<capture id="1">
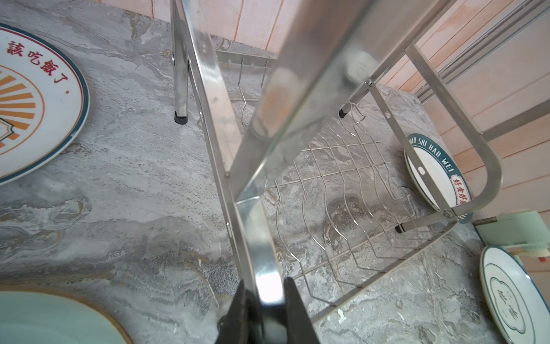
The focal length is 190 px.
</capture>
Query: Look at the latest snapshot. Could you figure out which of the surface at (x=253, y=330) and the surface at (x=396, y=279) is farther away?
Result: the surface at (x=396, y=279)
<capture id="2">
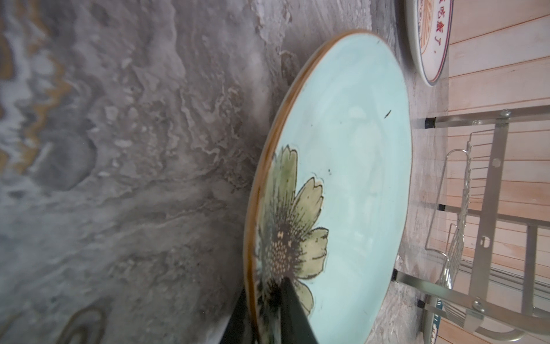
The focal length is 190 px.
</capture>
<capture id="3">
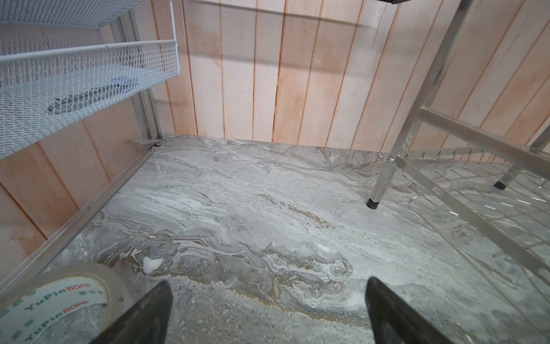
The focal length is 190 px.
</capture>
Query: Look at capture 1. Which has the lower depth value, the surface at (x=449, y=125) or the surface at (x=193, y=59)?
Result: the surface at (x=193, y=59)
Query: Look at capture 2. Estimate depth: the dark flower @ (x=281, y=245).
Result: 93 millimetres
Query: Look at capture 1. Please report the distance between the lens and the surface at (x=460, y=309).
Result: 326 millimetres
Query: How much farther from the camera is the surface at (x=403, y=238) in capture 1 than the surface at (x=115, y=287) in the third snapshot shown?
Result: 194 millimetres
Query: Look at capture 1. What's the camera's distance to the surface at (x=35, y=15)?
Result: 232 millimetres
